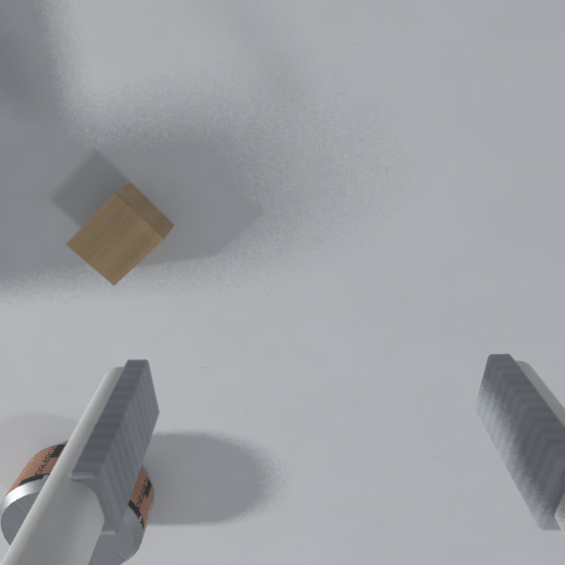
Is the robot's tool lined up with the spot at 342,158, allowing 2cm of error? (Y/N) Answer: N
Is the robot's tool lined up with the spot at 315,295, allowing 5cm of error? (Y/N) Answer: Y
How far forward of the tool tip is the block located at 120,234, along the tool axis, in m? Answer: roughly 0.080m
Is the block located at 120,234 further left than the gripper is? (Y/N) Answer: Y
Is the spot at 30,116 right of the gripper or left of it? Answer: left
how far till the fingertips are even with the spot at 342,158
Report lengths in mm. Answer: roughly 101mm
